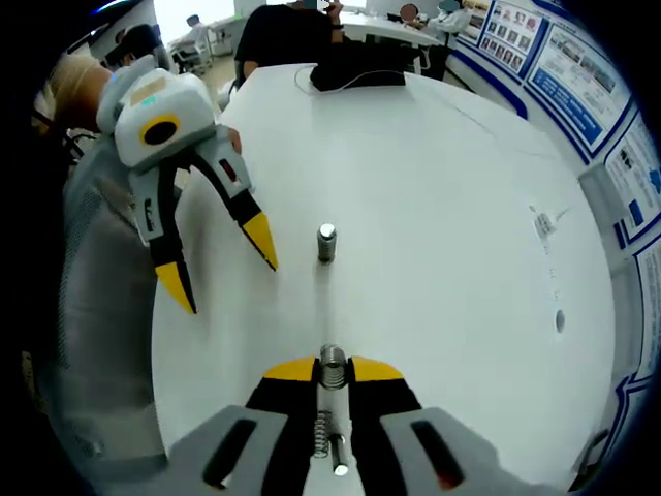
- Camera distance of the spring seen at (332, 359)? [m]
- About 0.115 meters.
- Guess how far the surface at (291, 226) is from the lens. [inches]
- It's roughly 9.2 inches from the lens.
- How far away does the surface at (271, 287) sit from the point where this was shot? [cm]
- Roughly 20.9 centimeters.
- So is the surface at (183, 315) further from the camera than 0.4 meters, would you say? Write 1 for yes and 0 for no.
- 0
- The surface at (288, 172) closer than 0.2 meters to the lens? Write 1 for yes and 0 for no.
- 0
